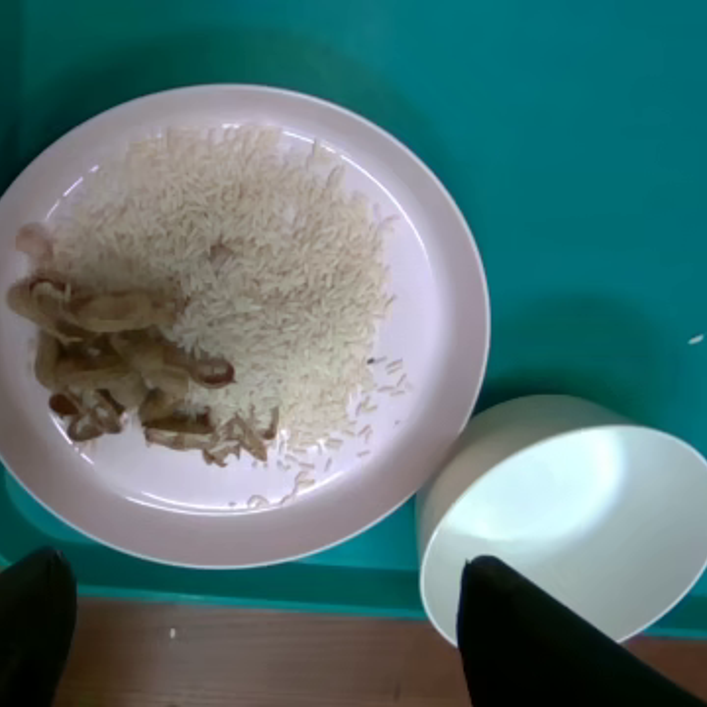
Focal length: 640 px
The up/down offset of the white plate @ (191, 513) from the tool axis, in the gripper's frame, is 10 cm down.
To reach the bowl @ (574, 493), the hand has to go right.
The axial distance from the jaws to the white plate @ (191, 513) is 14 cm.
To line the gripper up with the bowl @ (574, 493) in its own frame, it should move 14 cm to the right and 11 cm down.
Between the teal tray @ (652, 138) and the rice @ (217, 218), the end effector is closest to the rice.
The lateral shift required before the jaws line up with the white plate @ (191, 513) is 3 cm to the left.
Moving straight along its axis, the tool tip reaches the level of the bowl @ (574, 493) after 16 cm.
